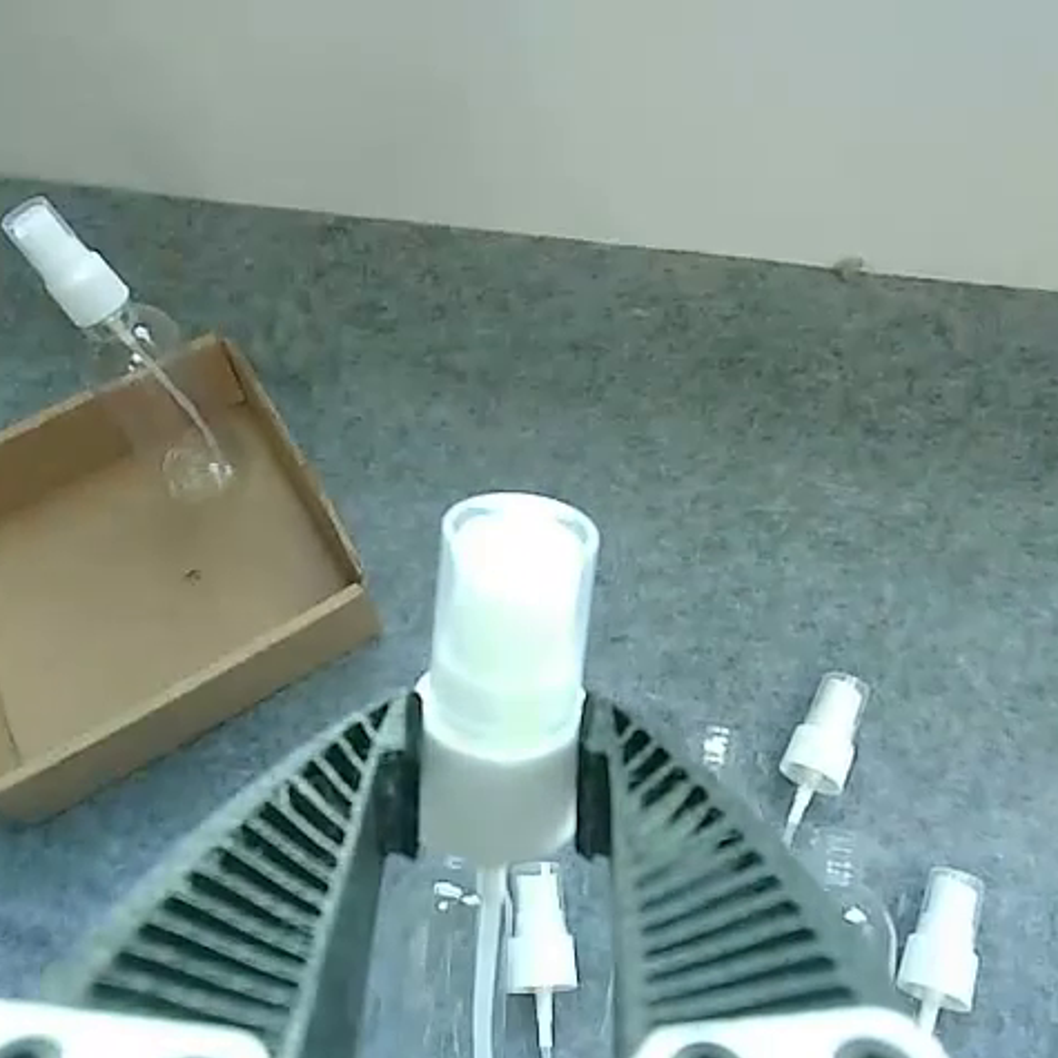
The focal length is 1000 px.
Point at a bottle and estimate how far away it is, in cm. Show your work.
Location: (139, 350)
Edge pixels: (92, 364), (171, 319)
Size in pixels = sqrt((171 - 92)^2 + (364 - 319)^2) = 91 px
Actual size: about 3.5 cm
Depth = focal length * actual size / size in pixels = 1000 * 3.5 / 91 = 38.5 cm
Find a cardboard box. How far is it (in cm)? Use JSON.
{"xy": [99, 618], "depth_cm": 42.6}
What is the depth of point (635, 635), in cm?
40.3
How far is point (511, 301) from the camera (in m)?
0.50
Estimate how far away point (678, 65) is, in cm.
41.4
